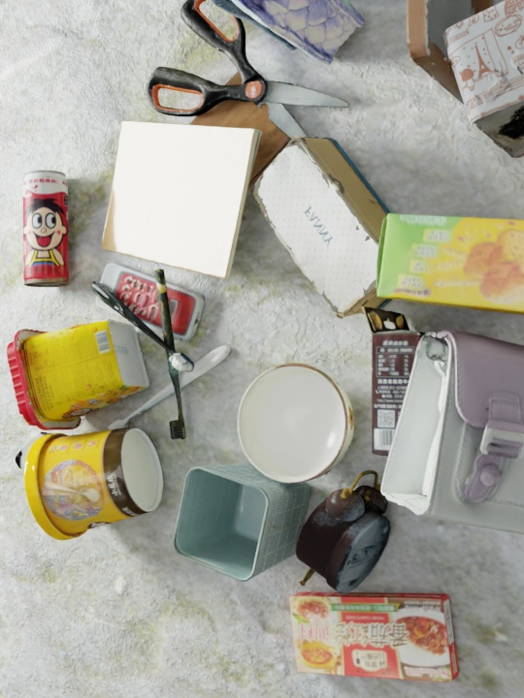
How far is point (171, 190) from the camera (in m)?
0.944
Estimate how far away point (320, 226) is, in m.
0.810
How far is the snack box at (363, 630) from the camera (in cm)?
84.1
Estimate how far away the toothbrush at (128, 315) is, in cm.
96.7
